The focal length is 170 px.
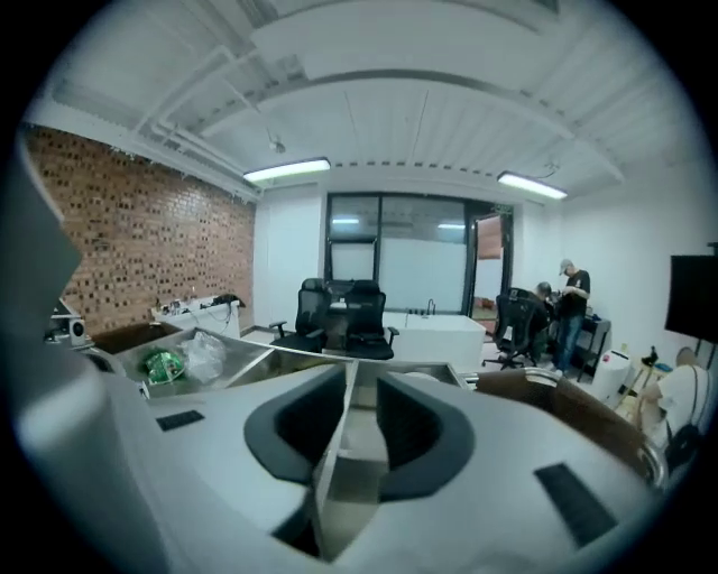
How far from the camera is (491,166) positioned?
1.808 metres

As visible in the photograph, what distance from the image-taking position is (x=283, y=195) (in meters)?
2.716

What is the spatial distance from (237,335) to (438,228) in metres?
3.640

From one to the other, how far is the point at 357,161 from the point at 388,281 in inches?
79.62

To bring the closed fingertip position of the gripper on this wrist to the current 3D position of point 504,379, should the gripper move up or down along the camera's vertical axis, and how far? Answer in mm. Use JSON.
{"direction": "down", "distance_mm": 178}

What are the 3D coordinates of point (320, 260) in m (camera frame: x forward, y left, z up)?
(2.808, 0.674, 0.386)

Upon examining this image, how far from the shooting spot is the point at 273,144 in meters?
1.350

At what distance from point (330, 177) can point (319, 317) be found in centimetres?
217.6

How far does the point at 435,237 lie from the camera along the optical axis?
2748mm

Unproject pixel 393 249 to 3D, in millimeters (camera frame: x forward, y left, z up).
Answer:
(2841, -575, 585)

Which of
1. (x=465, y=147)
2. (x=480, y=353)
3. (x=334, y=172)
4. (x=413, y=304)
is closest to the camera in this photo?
(x=465, y=147)

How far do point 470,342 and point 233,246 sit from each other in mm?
3903

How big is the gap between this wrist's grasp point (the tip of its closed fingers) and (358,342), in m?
1.832

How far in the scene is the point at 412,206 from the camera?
2743 mm

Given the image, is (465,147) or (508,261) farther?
(508,261)

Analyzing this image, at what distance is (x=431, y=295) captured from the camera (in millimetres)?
2824

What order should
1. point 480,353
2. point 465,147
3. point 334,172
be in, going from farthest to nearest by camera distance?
point 334,172 > point 480,353 > point 465,147

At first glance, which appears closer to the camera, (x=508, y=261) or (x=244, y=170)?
(x=244, y=170)

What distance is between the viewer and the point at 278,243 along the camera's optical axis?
9.179 feet

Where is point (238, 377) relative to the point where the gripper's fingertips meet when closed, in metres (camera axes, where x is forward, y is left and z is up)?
(0.136, 0.213, -0.117)

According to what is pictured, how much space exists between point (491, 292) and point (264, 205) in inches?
185.06

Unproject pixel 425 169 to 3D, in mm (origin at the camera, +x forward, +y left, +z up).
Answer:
(2240, -1028, 1773)

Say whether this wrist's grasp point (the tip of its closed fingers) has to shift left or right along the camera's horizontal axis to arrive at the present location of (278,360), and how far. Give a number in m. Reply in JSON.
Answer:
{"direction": "left", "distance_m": 0.195}

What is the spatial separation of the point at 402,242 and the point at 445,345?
177.7cm

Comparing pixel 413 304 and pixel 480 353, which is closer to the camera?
pixel 480 353

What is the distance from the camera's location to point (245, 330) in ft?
8.893

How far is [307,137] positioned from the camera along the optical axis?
1645 mm
